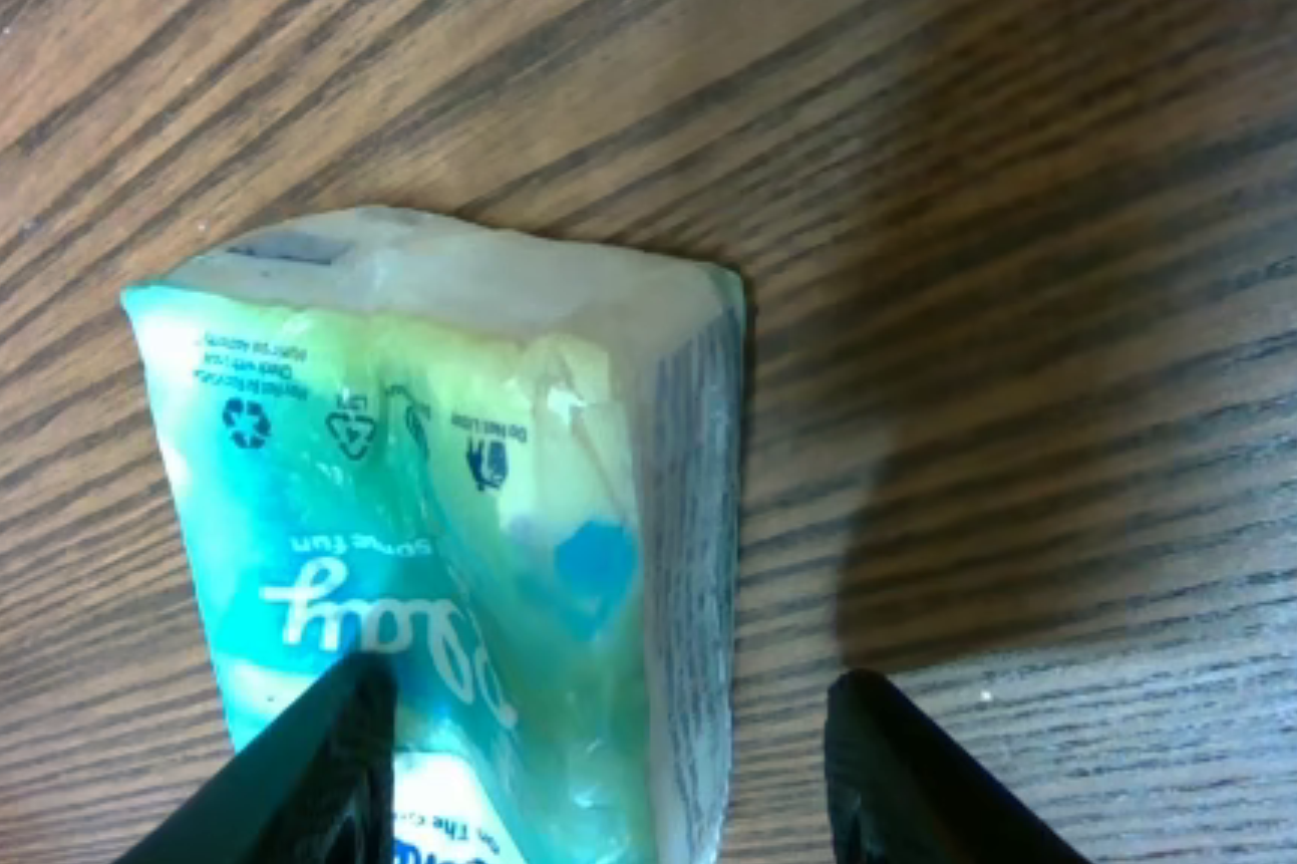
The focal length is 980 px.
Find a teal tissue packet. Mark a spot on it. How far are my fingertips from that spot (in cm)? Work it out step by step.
Where the fingertips would meet: pixel (633, 719), depth ≈ 9.5 cm
Teal tissue packet: pixel (446, 546), depth ≈ 8.4 cm
Ahead = object depth - fingertip depth = 8.4 - 9.5 = -1.1 cm
Right of the fingertips ≈ -1.6 cm
Down from the fingertips ≈ -1.9 cm
Total distance = sqrt(ahead^2 + right^2 + down^2) = sqrt((-1.1)^2 + (-1.6)^2 + (-1.9)^2) = 2.7 cm
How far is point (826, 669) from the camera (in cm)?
10.6
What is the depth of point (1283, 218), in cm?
7.4
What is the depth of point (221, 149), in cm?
10.6
